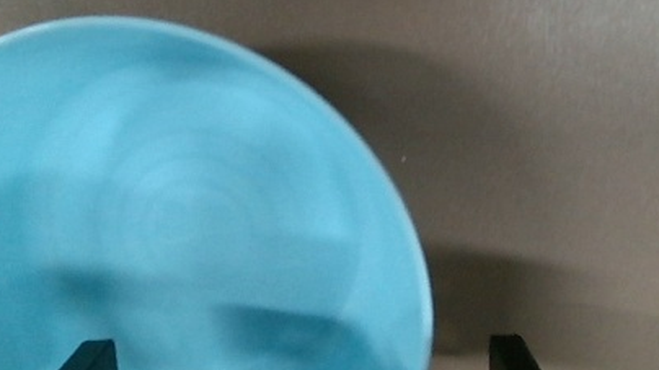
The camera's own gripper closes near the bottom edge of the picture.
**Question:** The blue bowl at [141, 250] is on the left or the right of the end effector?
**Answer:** left

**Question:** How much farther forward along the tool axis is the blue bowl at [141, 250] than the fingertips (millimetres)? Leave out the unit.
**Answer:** 12

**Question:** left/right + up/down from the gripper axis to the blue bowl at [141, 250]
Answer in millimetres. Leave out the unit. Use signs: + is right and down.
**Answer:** -45, -24

